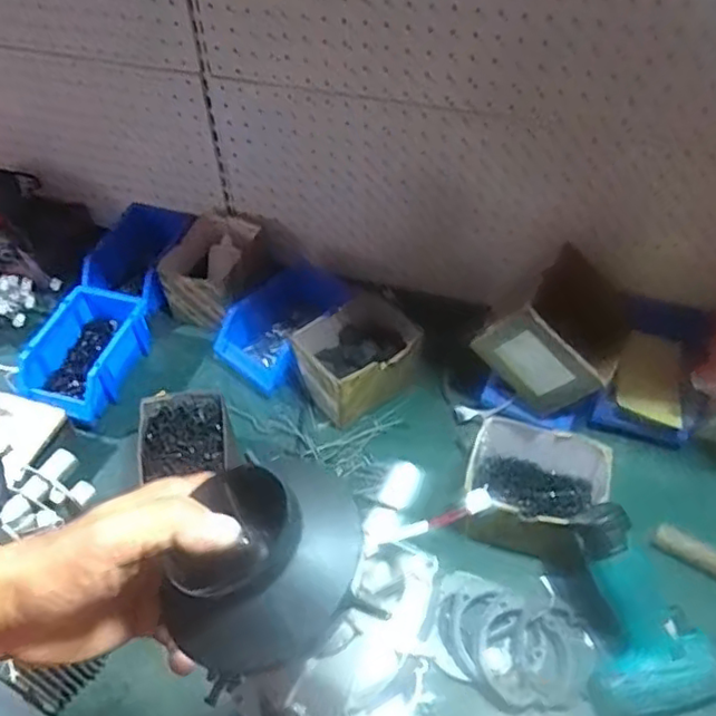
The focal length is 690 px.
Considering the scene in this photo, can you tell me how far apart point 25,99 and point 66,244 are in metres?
0.244

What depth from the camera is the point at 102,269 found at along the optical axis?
115.3cm

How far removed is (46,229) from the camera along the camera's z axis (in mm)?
1191

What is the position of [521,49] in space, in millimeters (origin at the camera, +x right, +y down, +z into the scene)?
(177, -335, 748)

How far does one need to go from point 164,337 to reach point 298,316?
206 mm

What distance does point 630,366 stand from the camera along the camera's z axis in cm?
85.1

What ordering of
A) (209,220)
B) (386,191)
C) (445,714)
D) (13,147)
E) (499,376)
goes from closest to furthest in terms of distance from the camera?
(445,714), (499,376), (386,191), (209,220), (13,147)

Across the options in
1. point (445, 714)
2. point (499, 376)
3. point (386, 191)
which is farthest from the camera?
point (386, 191)

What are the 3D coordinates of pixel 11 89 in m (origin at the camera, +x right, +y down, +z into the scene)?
(-0.535, -0.415, 1.066)

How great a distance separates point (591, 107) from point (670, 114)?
3.22 inches

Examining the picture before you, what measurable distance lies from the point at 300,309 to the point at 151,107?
0.360 metres

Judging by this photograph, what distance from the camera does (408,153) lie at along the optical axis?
892 millimetres

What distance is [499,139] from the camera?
0.830 meters

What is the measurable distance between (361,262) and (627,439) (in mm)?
444

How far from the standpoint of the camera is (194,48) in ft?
2.915

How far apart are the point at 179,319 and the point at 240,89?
337mm

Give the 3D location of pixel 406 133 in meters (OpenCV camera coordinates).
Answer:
(0.062, -0.285, 0.874)

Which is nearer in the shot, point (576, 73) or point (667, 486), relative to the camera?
point (576, 73)

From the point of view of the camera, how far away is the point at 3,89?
3.532 feet

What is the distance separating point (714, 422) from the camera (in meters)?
0.840

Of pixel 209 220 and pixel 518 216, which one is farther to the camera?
pixel 209 220

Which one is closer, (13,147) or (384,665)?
(384,665)

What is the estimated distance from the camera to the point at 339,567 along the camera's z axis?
320 millimetres
